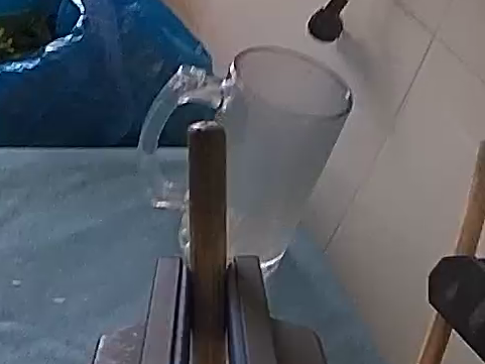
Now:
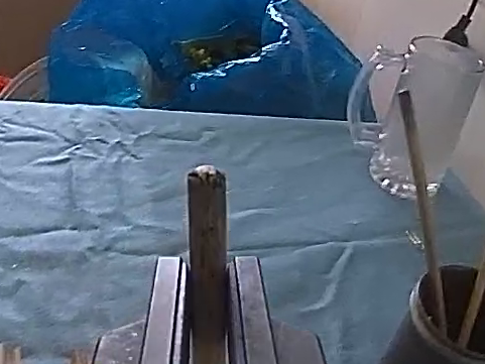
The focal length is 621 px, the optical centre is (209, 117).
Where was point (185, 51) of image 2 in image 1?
out of view
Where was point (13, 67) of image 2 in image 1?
out of view
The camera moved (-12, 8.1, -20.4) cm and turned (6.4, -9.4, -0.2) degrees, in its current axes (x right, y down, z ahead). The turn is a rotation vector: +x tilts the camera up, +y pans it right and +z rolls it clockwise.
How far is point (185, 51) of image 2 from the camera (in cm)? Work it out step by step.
Same point in image 1: out of view, so can't triangulate
Depth ≈ 94.6 cm
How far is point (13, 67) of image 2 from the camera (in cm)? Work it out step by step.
Same point in image 1: out of view, so can't triangulate
Depth ≈ 157.5 cm
